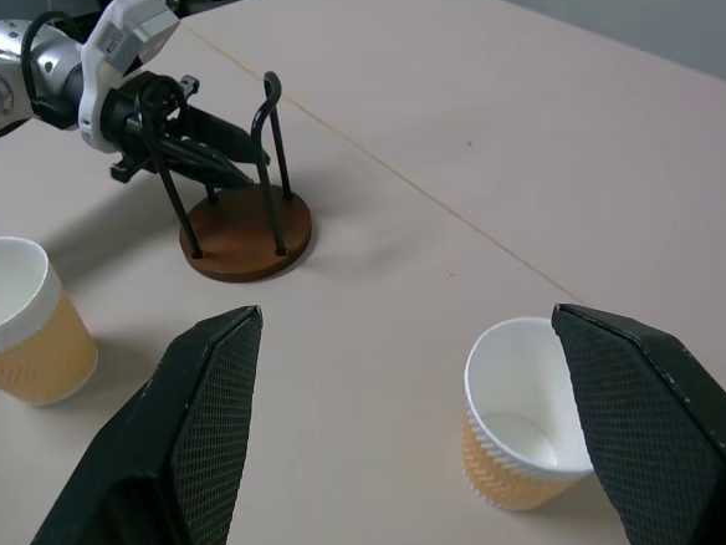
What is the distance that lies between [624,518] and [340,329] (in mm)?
267

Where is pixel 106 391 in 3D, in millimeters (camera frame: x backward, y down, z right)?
(-310, 76, -164)

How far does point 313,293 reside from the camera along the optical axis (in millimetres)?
360

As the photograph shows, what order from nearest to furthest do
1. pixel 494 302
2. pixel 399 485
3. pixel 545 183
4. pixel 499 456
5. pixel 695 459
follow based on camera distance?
pixel 695 459, pixel 499 456, pixel 399 485, pixel 494 302, pixel 545 183

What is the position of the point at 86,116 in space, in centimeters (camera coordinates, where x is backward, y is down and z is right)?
(-31.9, -10.3, -18.3)

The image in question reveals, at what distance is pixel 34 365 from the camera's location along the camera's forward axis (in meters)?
0.270

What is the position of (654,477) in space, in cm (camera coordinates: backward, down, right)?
(-7.1, 3.0, 4.2)

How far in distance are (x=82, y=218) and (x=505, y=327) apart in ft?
1.181

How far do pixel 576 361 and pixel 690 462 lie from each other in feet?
0.107

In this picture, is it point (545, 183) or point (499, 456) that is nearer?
point (499, 456)

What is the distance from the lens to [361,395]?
30.6cm

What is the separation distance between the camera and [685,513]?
6.5 cm

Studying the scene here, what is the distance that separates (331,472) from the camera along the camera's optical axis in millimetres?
275

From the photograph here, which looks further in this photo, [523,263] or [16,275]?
[523,263]

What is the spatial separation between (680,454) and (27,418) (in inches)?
13.70

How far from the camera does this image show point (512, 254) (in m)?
0.387

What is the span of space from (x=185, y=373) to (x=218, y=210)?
1.160 ft

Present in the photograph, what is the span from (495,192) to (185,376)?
1.313 feet

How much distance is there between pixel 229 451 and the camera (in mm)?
80

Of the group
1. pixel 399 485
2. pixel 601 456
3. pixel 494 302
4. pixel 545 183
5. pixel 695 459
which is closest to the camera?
pixel 695 459

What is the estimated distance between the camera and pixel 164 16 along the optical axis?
306 mm

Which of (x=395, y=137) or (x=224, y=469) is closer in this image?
(x=224, y=469)

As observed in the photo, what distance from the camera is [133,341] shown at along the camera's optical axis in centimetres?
33.3
